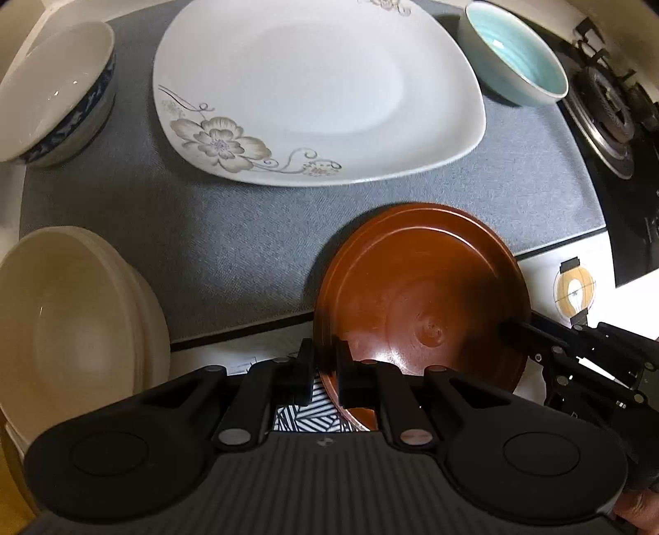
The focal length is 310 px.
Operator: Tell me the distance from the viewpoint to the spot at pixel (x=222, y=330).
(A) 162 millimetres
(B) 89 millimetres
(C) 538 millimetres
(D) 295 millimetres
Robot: (A) 162 millimetres
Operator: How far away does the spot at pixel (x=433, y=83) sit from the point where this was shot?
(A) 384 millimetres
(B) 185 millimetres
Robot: (B) 185 millimetres
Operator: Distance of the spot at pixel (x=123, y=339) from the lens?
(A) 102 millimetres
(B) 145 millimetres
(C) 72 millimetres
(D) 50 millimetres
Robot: (B) 145 millimetres
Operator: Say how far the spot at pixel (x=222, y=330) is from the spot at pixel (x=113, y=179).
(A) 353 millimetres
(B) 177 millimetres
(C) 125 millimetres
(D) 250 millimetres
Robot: (C) 125 millimetres
